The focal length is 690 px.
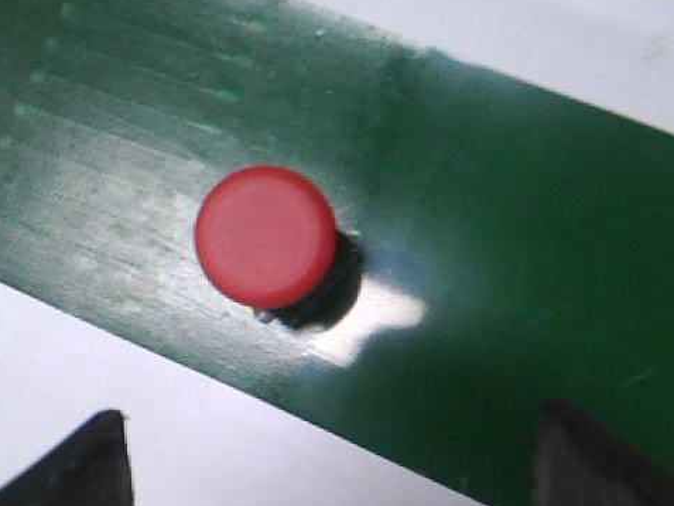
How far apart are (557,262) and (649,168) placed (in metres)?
0.046

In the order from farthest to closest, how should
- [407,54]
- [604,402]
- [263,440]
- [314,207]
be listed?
[263,440], [407,54], [604,402], [314,207]

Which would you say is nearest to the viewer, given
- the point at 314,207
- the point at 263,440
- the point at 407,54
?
the point at 314,207

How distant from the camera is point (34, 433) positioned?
327mm

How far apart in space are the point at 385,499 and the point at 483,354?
103mm

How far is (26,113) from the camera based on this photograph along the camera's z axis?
0.271 metres

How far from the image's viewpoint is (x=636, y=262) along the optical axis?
0.246 meters

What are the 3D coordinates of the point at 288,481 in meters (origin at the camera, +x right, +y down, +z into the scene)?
(-0.022, 0.104, 0.314)

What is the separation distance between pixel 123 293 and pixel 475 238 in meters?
0.131

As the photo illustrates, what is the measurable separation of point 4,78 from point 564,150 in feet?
0.704

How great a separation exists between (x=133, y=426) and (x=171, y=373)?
3.0 cm

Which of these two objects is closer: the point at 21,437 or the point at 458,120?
the point at 458,120

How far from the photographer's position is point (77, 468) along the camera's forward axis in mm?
91

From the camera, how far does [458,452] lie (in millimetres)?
242

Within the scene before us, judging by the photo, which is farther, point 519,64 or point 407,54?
point 519,64

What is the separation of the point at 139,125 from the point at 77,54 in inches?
1.52

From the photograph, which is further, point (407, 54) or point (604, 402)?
point (407, 54)

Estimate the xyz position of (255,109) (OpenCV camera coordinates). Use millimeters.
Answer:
(-31, -54, 264)

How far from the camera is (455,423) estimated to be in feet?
0.800

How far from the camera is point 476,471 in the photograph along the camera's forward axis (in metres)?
0.241

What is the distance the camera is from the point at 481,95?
0.846 feet

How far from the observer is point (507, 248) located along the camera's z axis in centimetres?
25.0

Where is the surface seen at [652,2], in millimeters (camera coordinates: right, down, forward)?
(146, -116, 330)
